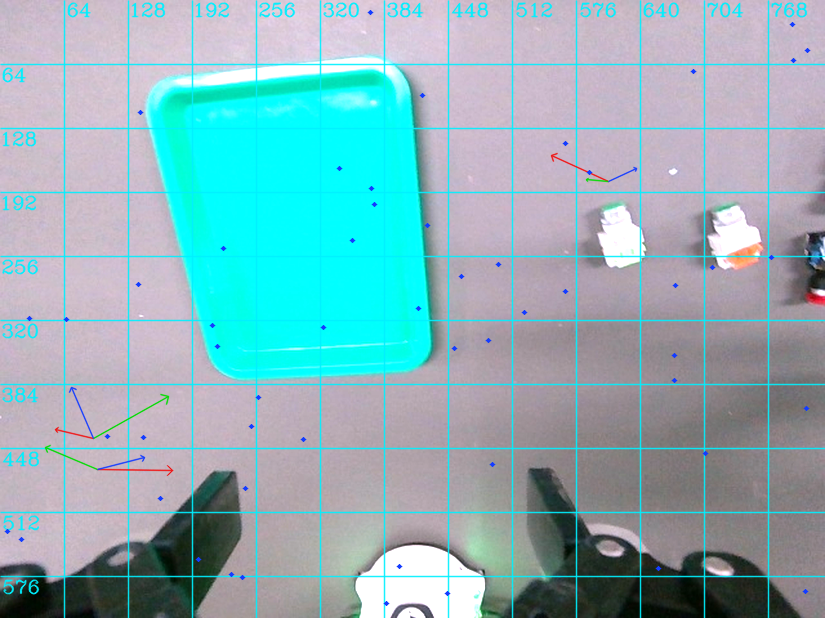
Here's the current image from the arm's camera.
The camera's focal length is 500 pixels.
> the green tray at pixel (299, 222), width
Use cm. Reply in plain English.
The real width of the green tray at pixel (299, 222) is roughly 26.4 cm.
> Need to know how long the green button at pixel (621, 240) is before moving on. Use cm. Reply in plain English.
Along its longest axis, the green button at pixel (621, 240) measures 6.4 cm.
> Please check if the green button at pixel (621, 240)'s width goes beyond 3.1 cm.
Yes.
